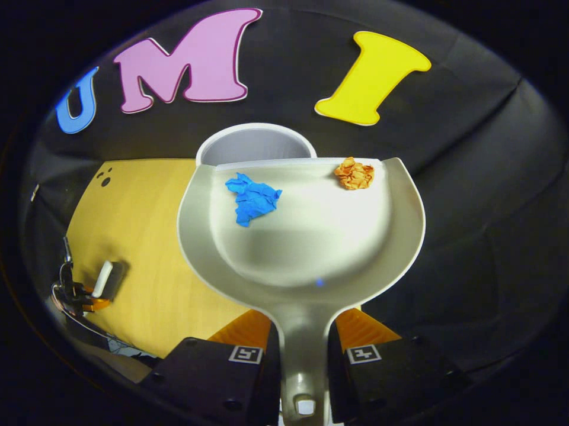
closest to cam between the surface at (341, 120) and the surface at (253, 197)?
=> The surface at (253, 197).
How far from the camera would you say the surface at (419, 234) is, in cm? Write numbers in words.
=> Twelve centimetres.
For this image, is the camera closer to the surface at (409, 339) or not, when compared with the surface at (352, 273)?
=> Yes.
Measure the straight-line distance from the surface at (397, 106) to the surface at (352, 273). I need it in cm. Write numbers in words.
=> Thirty-nine centimetres.
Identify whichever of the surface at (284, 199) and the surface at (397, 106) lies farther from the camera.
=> The surface at (397, 106).
